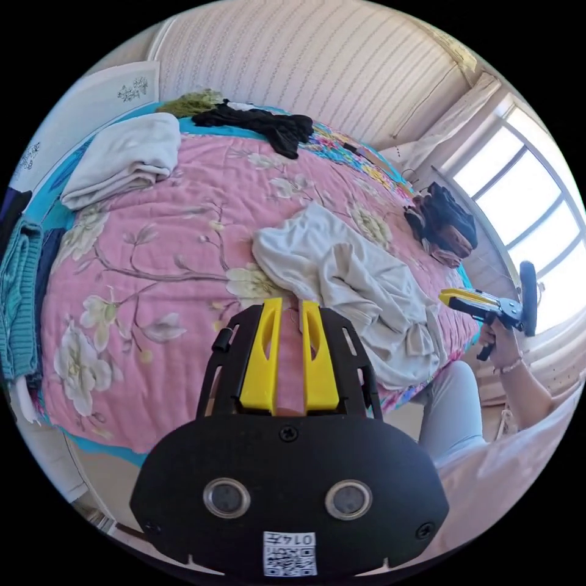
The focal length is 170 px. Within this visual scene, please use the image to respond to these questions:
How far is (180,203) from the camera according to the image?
255mm

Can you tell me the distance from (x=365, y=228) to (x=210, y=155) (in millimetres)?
504

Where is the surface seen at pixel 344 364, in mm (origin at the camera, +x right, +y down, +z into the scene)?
(24, 30, 76)

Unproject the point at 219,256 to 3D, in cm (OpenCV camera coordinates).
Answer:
(-11.4, -6.5, 24.2)

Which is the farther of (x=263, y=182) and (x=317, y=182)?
(x=317, y=182)

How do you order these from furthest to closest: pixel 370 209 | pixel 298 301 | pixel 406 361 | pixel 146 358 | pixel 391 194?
pixel 391 194
pixel 370 209
pixel 406 361
pixel 298 301
pixel 146 358

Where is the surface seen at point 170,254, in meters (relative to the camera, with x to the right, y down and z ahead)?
(-0.185, -0.066, 0.214)

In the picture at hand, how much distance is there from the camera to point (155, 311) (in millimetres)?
182

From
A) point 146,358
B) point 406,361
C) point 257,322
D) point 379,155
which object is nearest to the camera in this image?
point 257,322

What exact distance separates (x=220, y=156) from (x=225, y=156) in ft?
0.05

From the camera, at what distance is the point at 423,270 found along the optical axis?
510 millimetres

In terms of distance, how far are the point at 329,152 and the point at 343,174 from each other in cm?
29.6

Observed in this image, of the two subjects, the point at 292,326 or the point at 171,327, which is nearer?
the point at 171,327

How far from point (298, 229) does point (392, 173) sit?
147.7 centimetres

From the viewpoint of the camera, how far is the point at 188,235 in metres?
0.23

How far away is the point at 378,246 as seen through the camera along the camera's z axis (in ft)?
1.36

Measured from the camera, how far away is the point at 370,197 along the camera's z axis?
0.57 m

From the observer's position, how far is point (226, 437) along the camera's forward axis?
0.04 metres

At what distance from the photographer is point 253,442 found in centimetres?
4.2

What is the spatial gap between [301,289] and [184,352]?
0.609ft

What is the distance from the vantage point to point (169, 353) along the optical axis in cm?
17.4

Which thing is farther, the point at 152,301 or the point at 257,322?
the point at 152,301

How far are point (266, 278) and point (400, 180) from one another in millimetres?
1562
